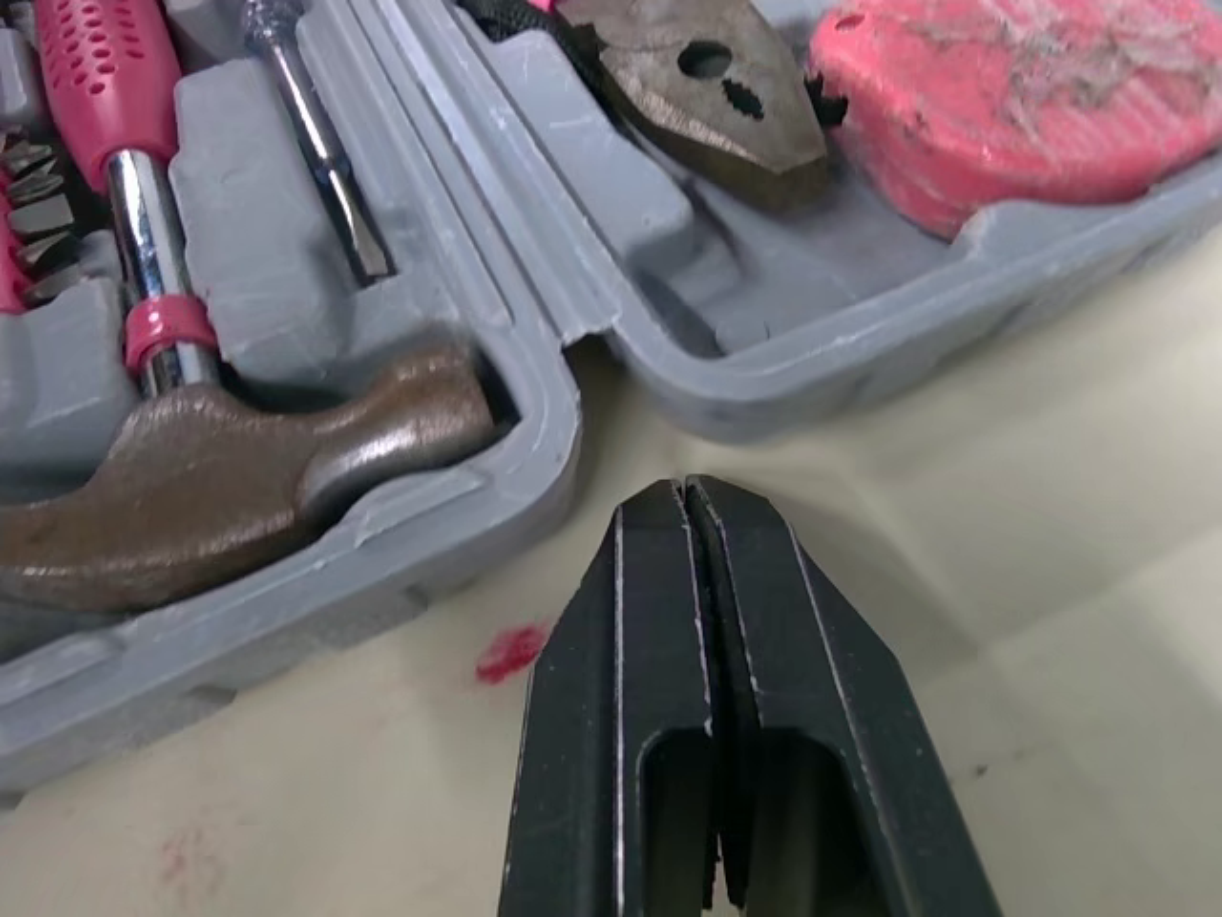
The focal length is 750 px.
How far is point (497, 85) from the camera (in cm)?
12.0
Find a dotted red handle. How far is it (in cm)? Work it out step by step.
Location: (111, 71)
Edges: (48, 99), (175, 82)
Apparent size = √((175 − 48)² + (99 − 82)²) = 128 px
Physical size ≈ 2.1 cm
Depth = focal length × physical size / apparent size = 750 × 2.1 / 128 = 12.3 cm
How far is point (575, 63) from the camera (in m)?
0.13
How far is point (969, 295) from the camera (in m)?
0.10
